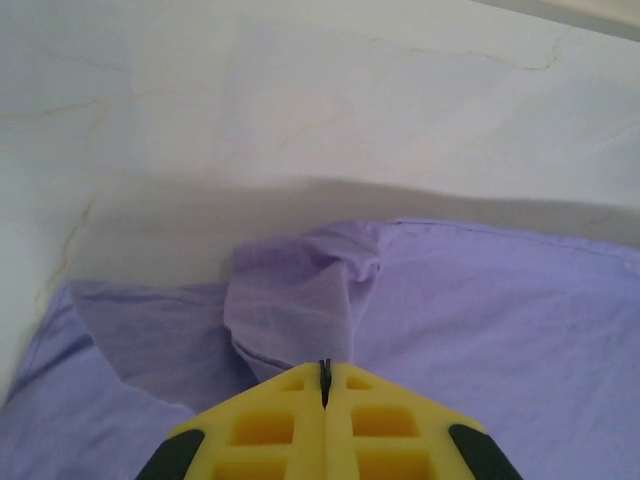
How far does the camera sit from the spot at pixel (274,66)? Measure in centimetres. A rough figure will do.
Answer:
31cm
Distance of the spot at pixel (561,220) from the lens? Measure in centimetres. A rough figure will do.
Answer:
38cm
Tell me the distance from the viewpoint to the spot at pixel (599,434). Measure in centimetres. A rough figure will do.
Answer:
35cm
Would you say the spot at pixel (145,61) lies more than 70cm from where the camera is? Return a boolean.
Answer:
false
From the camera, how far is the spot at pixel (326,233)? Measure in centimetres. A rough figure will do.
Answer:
29cm
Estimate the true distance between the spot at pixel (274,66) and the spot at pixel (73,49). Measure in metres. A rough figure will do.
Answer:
0.14m
